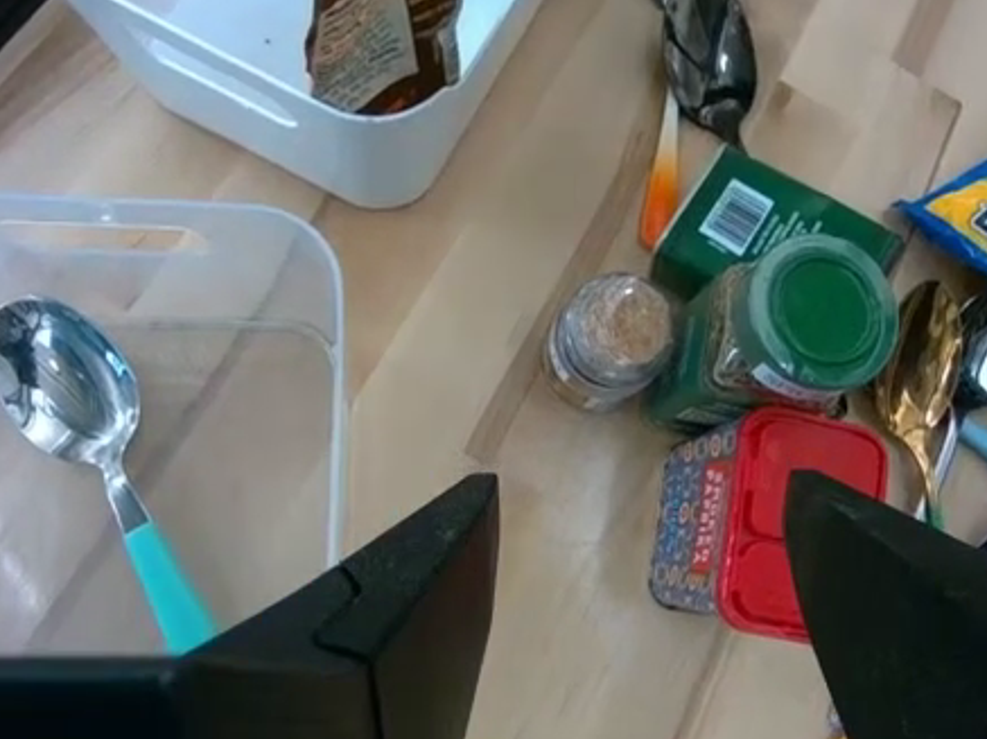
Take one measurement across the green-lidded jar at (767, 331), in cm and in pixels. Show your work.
Real size ≈ 4.0 cm
Edge pixels: (760, 261), (776, 403)
Size in pixels = √((776 − 760)² + (403 − 261)²) = 143 px
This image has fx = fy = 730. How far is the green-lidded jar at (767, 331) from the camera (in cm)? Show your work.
Depth = focal length × real size ÷ size in pixels = 730 × 4.0 ÷ 143 = 20.4 cm
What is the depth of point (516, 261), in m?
0.297
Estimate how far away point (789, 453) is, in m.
0.214
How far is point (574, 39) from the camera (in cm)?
32.5
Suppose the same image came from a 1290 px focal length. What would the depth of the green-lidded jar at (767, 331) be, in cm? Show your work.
Depth = focal length × real size ÷ size in pixels = 1290 × 4.0 ÷ 143 = 36.1 cm
